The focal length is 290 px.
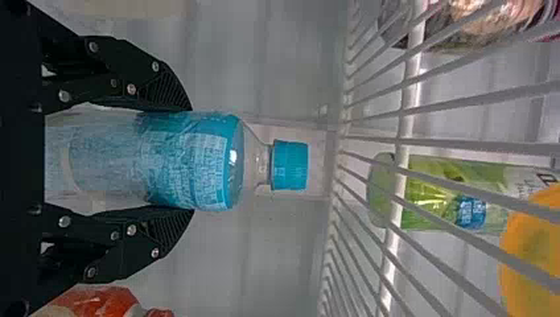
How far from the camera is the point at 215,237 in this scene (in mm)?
376

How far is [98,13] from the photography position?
219 millimetres

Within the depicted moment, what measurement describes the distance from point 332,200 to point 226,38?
235 millimetres

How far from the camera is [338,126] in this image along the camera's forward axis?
35.4 cm

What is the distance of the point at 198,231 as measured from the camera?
375 mm

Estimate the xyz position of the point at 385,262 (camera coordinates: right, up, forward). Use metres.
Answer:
(0.063, -0.066, 0.179)

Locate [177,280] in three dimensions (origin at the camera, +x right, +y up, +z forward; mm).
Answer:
(-142, -165, 380)

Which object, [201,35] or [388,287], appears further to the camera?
[201,35]

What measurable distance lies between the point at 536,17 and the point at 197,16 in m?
0.327

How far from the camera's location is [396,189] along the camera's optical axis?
174mm

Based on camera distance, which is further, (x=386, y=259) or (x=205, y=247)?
(x=205, y=247)

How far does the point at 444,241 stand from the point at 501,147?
345 mm

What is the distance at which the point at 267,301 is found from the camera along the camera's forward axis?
384 mm

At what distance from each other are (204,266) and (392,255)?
0.928 ft

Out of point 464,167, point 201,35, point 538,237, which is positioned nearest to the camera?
point 538,237

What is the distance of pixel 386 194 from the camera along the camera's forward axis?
184 mm

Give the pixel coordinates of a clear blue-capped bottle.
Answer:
(198, 159)

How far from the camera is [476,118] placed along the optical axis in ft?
1.232
